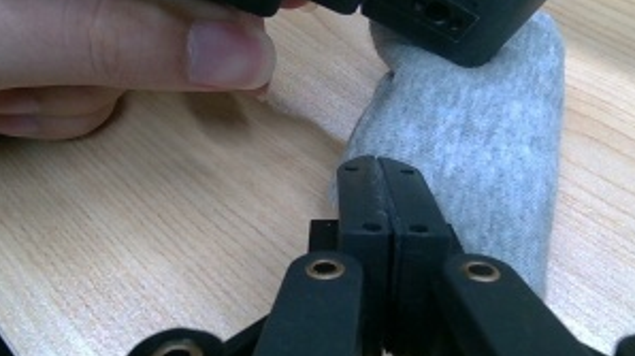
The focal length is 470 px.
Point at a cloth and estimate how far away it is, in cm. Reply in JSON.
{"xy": [493, 150], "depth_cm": 10.3}
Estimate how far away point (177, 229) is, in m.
0.12
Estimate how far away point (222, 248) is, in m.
0.12
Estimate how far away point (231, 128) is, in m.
0.14
